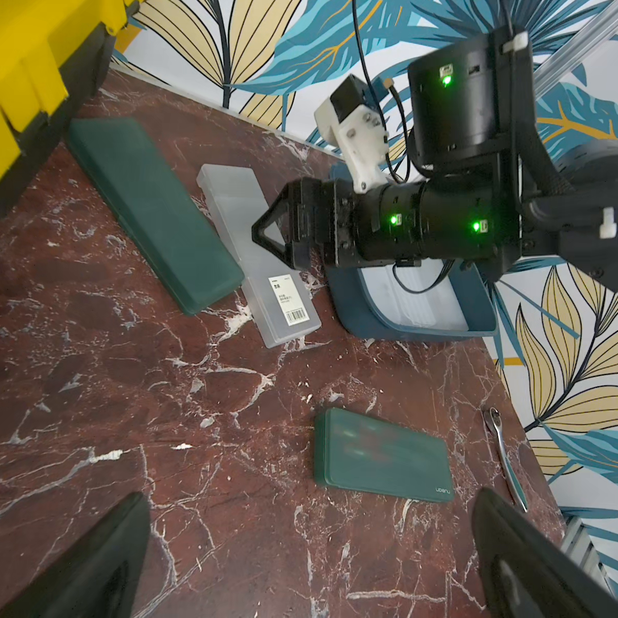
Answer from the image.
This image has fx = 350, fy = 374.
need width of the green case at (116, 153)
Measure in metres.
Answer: around 0.073 metres
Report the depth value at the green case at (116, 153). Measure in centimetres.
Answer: around 32.7 centimetres
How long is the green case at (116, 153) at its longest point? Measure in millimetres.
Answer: around 197 millimetres
